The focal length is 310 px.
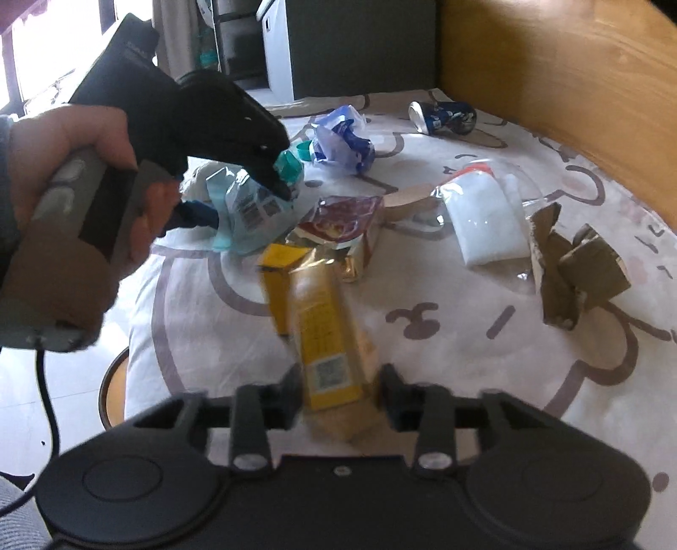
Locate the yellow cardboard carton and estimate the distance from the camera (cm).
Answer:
(326, 334), 10.8 cm

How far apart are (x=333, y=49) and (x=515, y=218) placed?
0.578 m

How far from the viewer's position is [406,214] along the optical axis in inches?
10.83

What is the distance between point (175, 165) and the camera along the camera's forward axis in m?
0.146

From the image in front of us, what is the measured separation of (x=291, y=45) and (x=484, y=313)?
643mm

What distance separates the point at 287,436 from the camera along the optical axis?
0.472 ft

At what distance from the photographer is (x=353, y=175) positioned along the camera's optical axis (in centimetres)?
34.6

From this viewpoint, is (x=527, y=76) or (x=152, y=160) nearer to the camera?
(x=152, y=160)

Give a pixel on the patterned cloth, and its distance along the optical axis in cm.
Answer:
[466, 338], 18.3 cm

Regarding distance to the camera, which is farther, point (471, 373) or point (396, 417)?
point (471, 373)

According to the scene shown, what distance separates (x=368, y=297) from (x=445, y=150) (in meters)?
0.309

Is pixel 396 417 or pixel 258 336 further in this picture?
pixel 258 336

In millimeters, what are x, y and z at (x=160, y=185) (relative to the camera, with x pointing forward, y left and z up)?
(134, 95, 56)

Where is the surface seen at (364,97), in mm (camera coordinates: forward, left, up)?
(607, -41, 438)

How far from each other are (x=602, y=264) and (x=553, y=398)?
0.310 feet

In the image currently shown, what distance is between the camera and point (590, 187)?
0.322 m

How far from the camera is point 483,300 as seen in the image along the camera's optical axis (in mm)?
203

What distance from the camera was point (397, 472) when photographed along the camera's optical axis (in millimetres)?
54

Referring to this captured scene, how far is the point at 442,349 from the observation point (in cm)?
17.9
